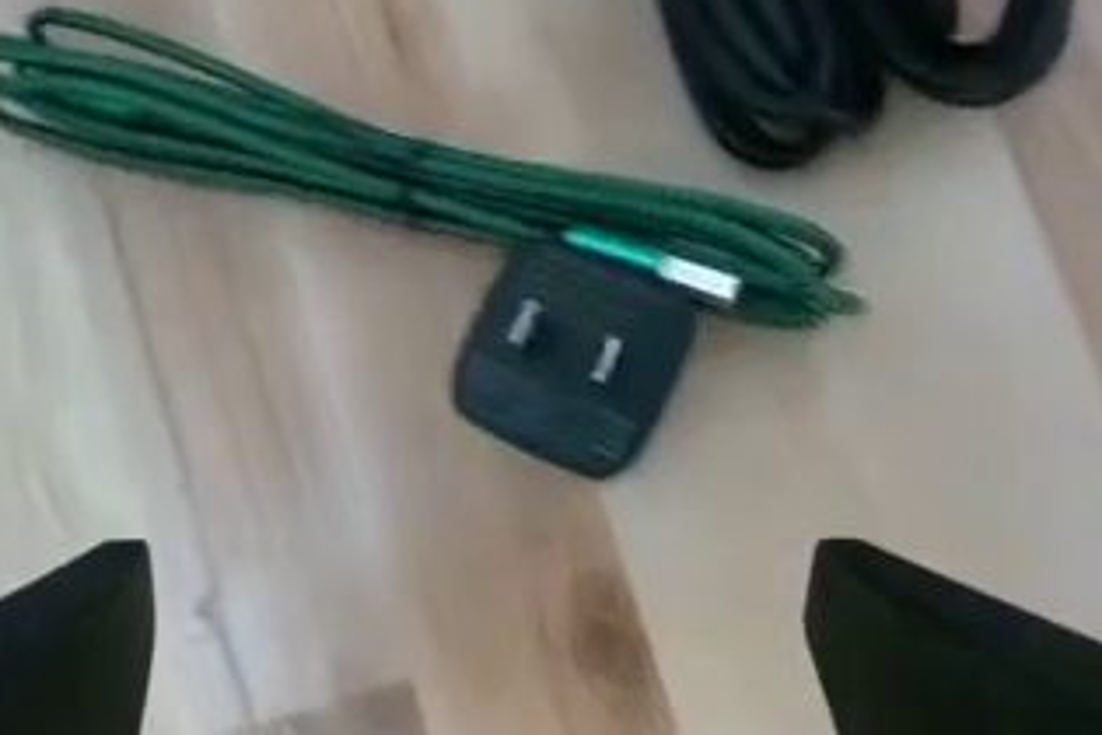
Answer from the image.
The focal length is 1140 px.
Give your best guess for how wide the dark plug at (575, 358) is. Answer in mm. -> 32 mm
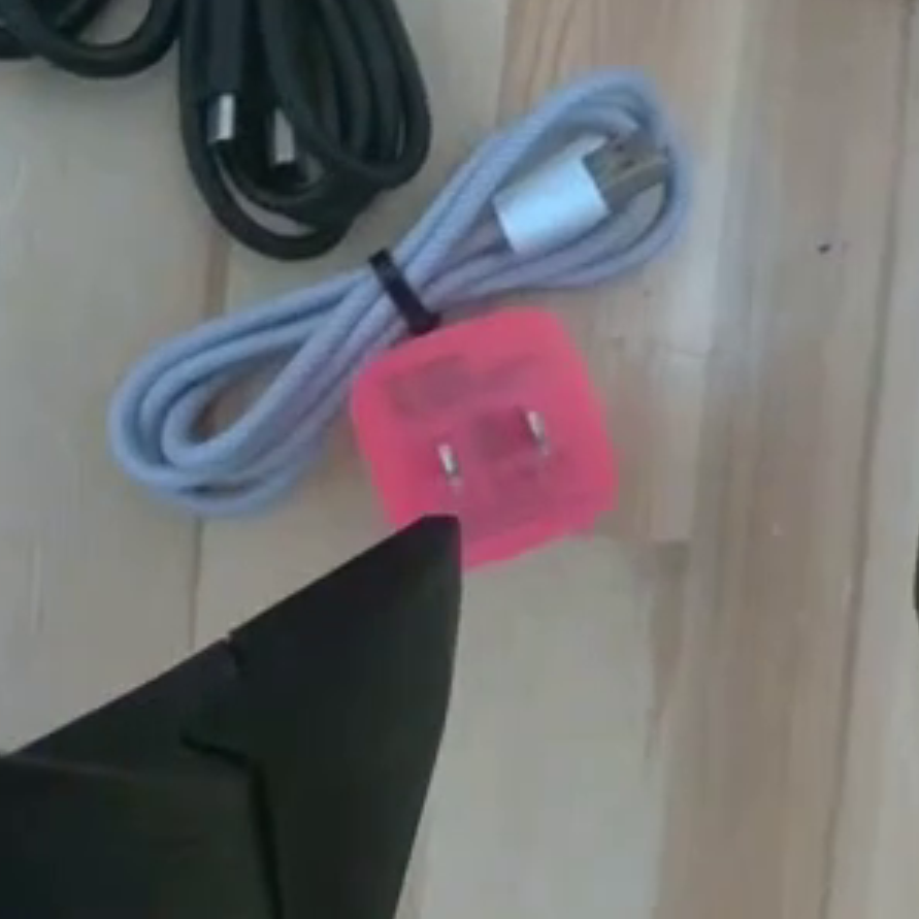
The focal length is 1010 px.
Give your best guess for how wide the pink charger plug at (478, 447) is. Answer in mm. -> 34 mm
